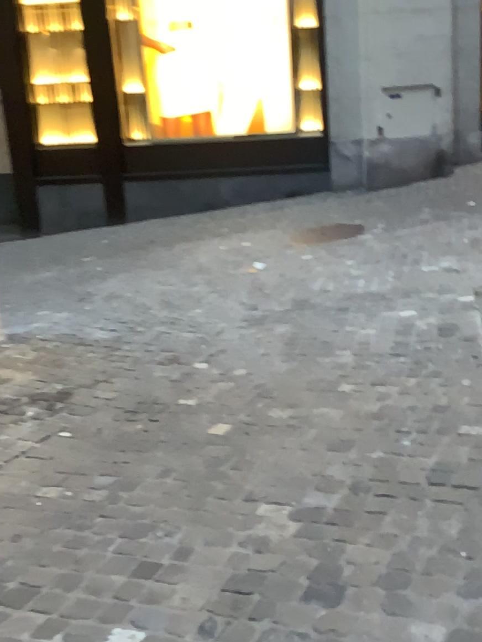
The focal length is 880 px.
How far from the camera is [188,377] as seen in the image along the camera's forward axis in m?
4.21

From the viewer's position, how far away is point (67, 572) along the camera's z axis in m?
2.50

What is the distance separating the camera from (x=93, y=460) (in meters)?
3.35

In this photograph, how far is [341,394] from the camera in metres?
3.70

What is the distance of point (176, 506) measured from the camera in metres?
2.86

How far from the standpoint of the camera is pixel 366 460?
9.89 ft

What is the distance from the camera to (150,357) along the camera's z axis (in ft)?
15.1
